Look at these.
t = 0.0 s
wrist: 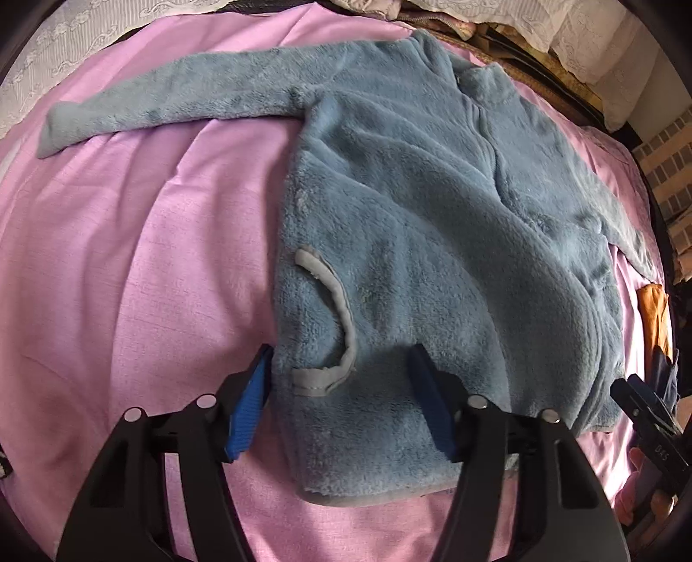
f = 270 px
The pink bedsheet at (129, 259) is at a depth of 0.122 meters.
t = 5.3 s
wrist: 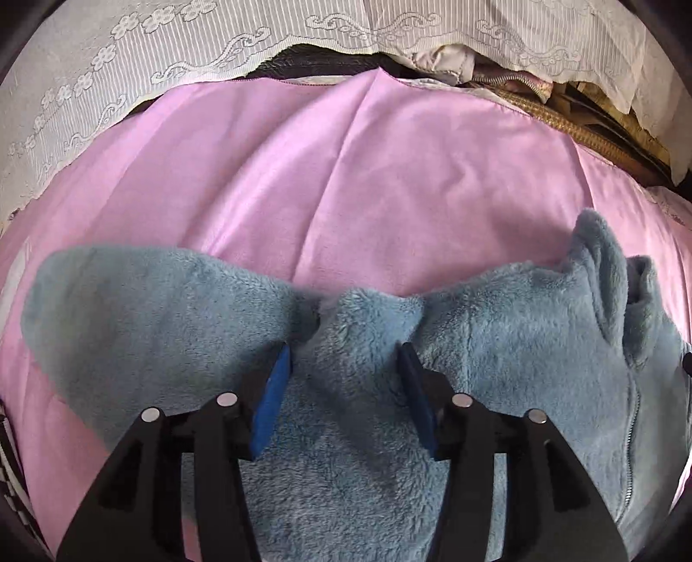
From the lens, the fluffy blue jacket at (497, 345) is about 0.111 meters away.
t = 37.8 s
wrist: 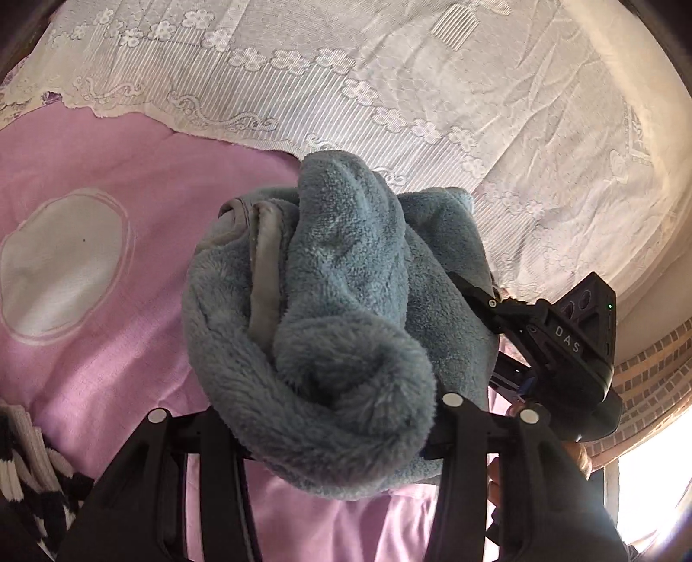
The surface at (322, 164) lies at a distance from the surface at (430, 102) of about 0.331 meters.
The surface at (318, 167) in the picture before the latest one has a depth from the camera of 0.183 meters.
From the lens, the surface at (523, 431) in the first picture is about 0.060 meters away.
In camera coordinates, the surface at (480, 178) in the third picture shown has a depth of 0.403 meters.
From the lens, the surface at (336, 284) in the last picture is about 0.084 meters away.
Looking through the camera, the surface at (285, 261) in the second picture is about 0.149 meters away.
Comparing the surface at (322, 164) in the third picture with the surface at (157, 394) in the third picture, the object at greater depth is the surface at (157, 394) in the third picture.
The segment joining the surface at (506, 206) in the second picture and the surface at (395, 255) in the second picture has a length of 0.106 meters.
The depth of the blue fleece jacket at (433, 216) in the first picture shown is 0.148 meters.
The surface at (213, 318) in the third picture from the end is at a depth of 0.123 meters.
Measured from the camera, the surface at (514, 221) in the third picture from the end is 0.129 meters away.
